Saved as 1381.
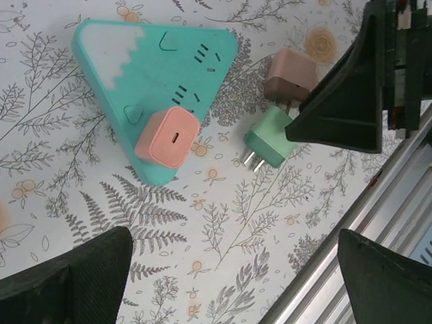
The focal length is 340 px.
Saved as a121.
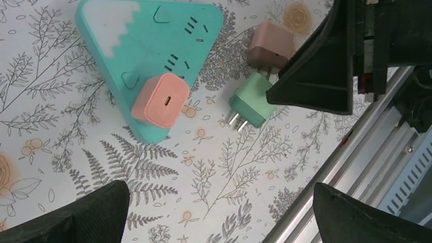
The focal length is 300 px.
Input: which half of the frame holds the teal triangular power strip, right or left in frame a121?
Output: left
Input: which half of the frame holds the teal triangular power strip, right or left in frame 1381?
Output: left
